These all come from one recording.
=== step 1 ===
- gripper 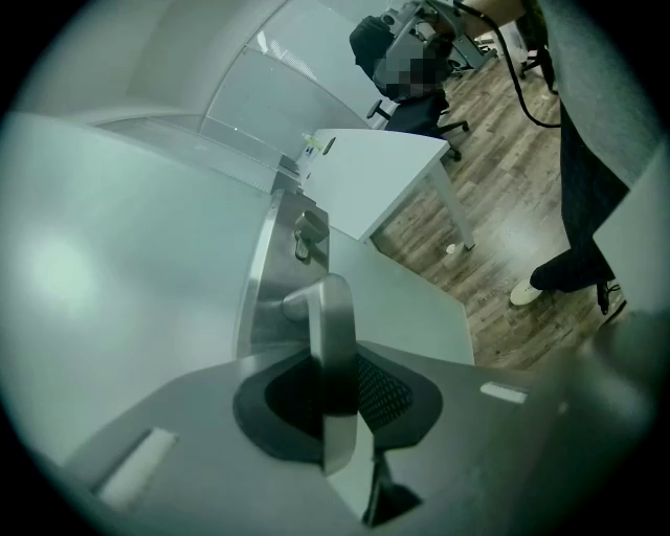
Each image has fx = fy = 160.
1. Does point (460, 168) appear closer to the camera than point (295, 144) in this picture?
Yes.
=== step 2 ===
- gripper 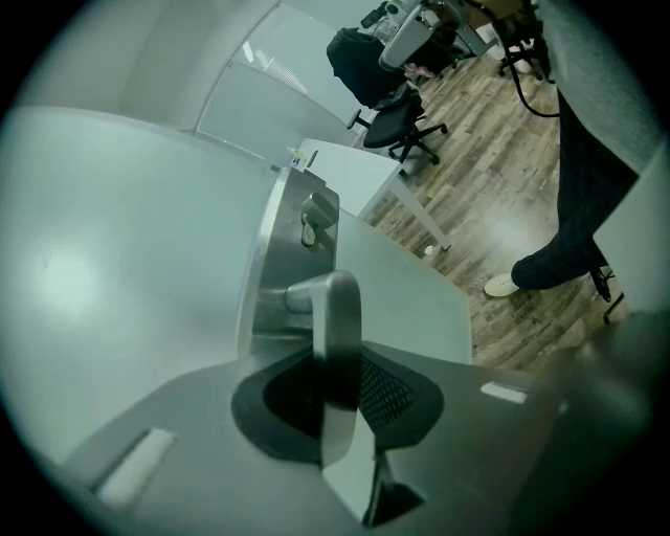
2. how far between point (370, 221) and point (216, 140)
Roughly 225.6 centimetres.
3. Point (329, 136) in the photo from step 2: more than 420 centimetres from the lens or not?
No.
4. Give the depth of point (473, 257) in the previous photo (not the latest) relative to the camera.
66.5 centimetres, roughly.
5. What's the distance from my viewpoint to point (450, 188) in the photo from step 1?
Point (450, 188) in the photo from step 1 sits about 41.4 centimetres away.
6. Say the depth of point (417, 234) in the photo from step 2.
That's 96.4 centimetres.
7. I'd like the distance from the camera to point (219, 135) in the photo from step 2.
About 146.0 centimetres.
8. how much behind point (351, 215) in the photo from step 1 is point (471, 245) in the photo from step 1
17.3 centimetres farther.
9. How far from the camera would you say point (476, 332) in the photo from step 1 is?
The depth is 55.8 centimetres.
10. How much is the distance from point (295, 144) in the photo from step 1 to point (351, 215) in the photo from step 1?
I'd say 204.9 centimetres.
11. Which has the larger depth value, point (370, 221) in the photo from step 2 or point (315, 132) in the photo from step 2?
I think point (315, 132) in the photo from step 2.
